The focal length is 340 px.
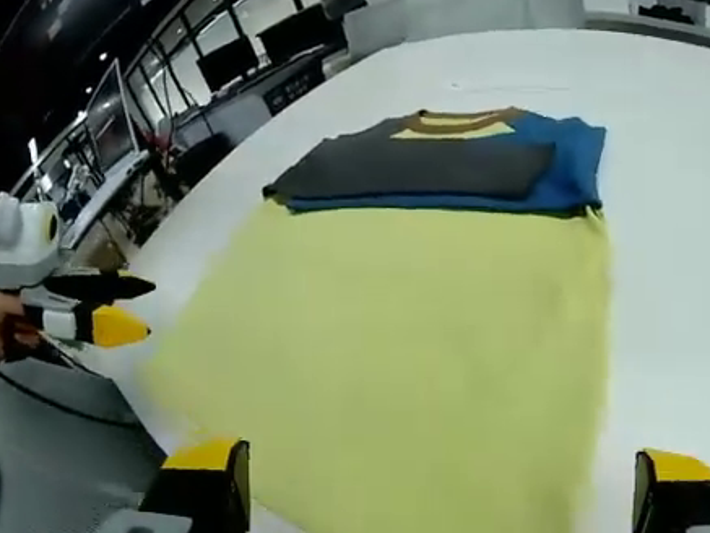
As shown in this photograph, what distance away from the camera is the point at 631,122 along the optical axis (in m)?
0.259

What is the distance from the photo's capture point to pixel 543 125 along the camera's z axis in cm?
29.8

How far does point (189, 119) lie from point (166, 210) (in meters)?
1.261

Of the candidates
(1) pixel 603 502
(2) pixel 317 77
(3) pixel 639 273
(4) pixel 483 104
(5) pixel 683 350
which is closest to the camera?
(1) pixel 603 502

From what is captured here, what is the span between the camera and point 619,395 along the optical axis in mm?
116

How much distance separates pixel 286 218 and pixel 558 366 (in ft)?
0.965

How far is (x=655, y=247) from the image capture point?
0.514ft

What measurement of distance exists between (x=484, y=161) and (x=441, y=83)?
0.319 metres

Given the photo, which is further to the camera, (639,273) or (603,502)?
(639,273)

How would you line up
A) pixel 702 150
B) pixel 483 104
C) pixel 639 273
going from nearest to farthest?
1. pixel 639 273
2. pixel 702 150
3. pixel 483 104

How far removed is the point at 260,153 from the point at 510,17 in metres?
0.926

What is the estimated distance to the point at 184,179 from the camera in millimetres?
2586

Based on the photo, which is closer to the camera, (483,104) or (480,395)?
(480,395)

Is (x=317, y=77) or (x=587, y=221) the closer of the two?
(x=587, y=221)

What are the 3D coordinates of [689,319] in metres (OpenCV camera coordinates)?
(0.179, 0.025, 0.118)

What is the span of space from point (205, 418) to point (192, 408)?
2.1cm

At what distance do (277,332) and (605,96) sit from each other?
46.4cm

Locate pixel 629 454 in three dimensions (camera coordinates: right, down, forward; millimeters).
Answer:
(116, 83, 97)

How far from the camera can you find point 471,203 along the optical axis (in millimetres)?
251

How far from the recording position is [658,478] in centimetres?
5.0

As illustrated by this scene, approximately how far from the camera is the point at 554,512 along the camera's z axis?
0.097 meters

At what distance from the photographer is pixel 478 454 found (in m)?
0.132

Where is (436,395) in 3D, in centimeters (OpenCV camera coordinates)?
(4.0, 6.6, 16.2)
